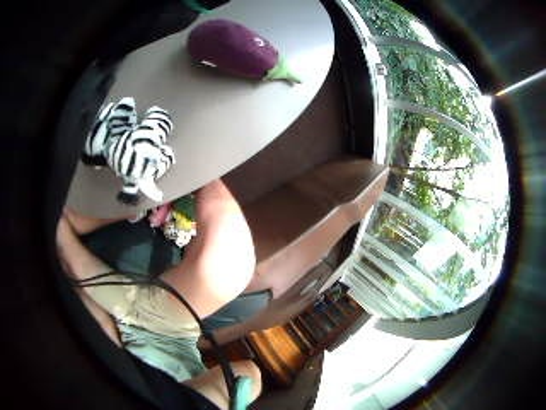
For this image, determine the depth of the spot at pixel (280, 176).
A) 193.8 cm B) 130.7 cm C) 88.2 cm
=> C)
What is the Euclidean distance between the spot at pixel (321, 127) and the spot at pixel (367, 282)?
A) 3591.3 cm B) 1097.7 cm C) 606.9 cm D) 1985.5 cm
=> C)
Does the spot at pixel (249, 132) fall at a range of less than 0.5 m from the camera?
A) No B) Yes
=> B)
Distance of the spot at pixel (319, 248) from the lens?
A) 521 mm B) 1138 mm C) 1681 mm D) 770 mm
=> D)
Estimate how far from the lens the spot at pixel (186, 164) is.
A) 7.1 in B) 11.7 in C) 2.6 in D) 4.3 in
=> A)
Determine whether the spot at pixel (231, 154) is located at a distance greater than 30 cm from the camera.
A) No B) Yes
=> A)
